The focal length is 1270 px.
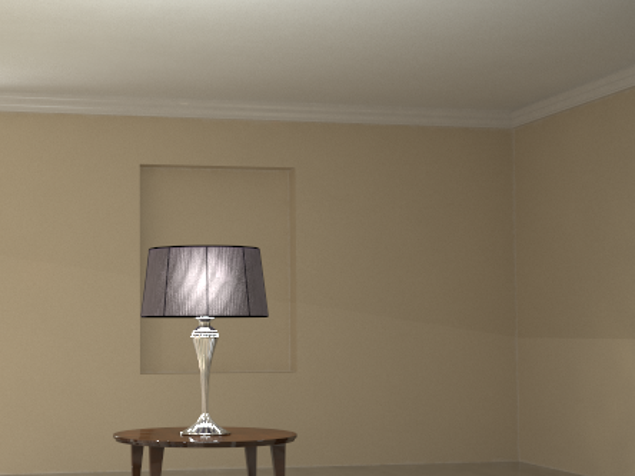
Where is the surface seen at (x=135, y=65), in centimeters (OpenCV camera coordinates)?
(-102, -97, 704)

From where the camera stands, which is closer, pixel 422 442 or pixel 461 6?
pixel 461 6

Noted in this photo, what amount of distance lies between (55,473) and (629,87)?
161 inches

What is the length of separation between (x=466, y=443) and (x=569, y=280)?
1.33 metres

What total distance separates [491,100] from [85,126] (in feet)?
8.63

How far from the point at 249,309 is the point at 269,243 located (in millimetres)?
3877

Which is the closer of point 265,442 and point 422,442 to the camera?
point 265,442

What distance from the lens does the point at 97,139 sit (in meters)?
7.93

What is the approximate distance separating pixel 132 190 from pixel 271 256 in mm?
1043

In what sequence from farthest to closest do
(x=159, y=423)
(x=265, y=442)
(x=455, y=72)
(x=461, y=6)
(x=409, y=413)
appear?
(x=409, y=413) → (x=159, y=423) → (x=455, y=72) → (x=461, y=6) → (x=265, y=442)

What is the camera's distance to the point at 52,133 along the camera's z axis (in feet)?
25.7

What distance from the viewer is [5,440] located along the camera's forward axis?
762cm

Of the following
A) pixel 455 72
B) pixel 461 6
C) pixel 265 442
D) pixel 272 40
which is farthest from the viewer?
pixel 455 72

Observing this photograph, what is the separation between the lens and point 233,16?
600cm

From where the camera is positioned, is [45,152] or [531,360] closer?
[45,152]

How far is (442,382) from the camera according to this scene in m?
8.52

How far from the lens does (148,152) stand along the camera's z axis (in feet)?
26.3

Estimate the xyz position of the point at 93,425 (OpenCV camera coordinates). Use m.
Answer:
(-1.39, 1.17, 7.80)

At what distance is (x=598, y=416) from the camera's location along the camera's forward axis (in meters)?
7.70

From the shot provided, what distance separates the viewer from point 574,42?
6738 mm

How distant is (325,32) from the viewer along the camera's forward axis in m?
6.37

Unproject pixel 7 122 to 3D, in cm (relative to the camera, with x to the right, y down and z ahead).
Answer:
(-193, -72, 776)

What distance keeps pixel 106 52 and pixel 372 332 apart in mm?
2775
